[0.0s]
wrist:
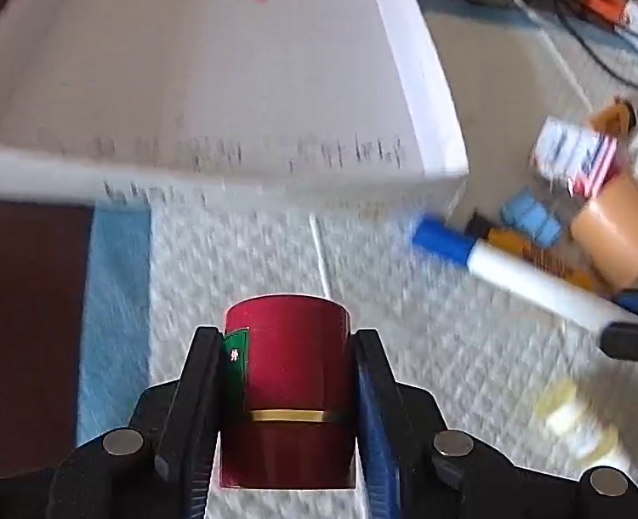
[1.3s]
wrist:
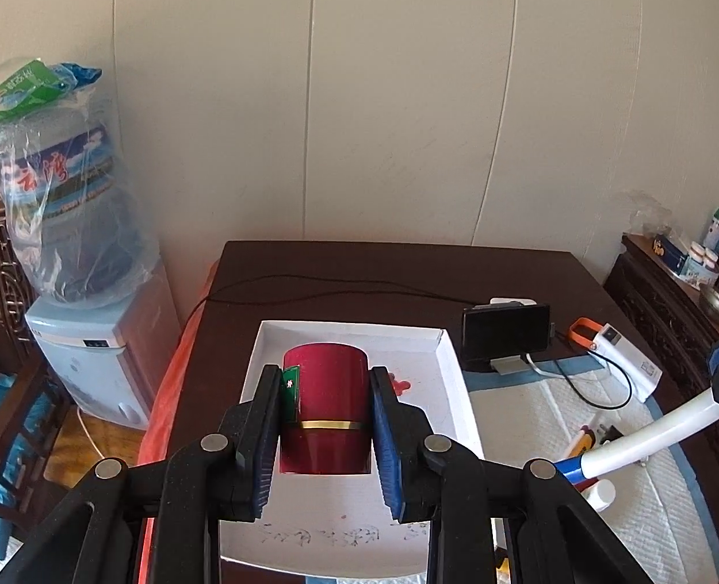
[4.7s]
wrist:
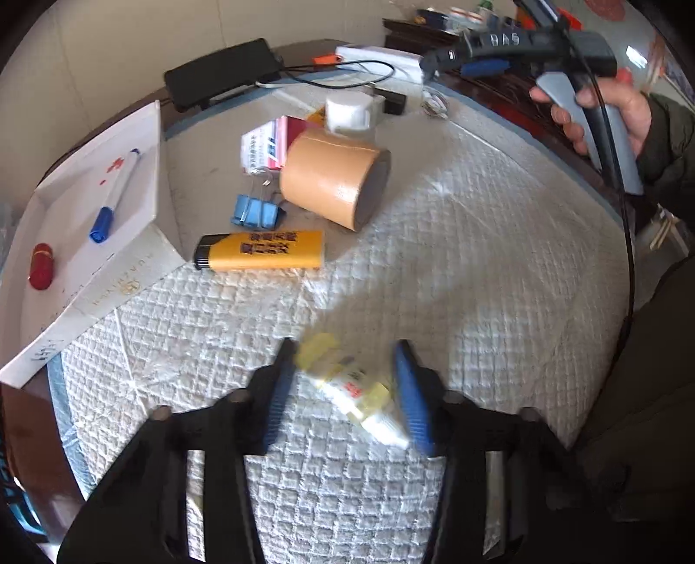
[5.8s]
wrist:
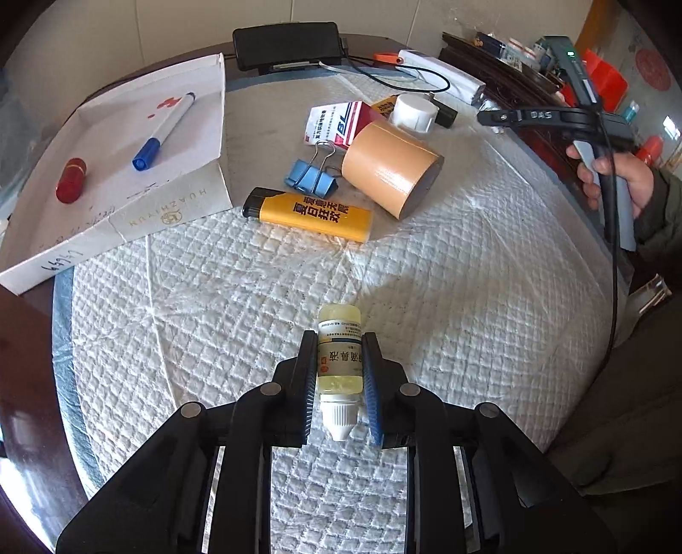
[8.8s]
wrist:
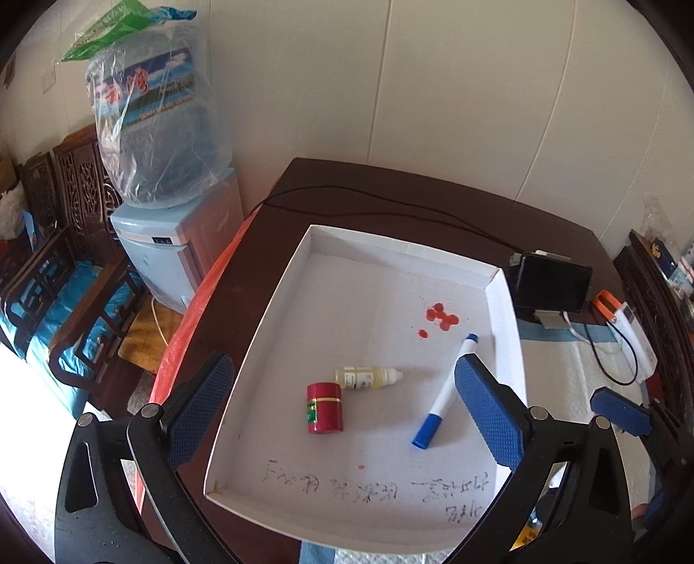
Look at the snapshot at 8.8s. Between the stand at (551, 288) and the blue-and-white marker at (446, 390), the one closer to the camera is the blue-and-white marker.
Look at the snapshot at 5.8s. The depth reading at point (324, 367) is 0.10 m.
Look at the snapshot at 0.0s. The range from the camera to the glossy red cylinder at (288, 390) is 0.10 m.
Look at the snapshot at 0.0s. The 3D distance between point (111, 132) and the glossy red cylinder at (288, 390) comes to 0.20 m.
